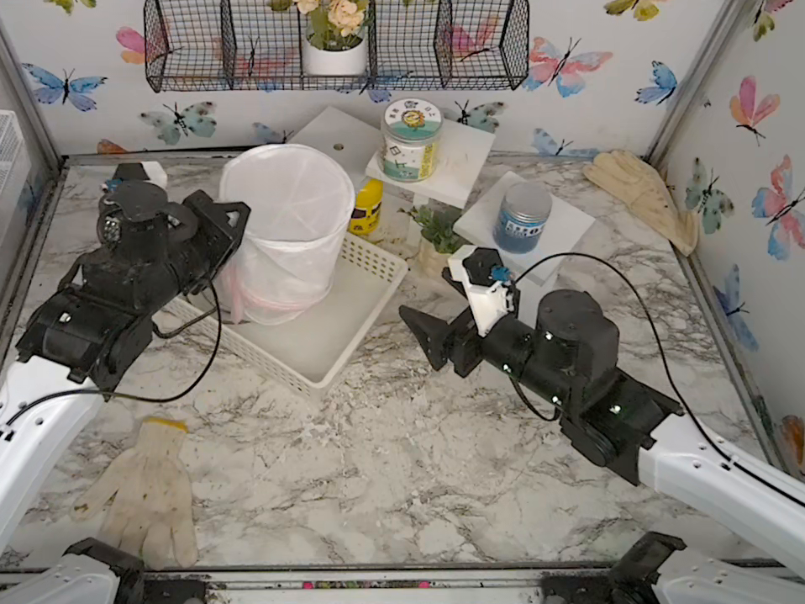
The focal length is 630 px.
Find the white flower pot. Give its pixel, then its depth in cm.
(352, 60), 92.9 cm
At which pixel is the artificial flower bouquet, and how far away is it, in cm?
(334, 0), 82.4 cm
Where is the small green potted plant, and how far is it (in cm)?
(437, 224), 100.7 cm
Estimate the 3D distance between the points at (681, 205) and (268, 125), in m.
0.801
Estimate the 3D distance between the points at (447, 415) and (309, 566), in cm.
27.7
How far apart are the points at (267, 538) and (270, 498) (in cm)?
4.9
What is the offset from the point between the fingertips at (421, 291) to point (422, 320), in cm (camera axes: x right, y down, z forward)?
-0.9, 2.5, -6.6
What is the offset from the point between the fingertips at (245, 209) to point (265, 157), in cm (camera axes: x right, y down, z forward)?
1.8, -6.4, 5.4
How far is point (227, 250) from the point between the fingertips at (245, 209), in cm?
10.4
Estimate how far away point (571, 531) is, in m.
0.815
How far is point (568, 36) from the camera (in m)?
1.094
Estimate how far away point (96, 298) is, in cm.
54.1
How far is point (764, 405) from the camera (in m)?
0.961
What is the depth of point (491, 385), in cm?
88.1
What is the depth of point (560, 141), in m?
1.255
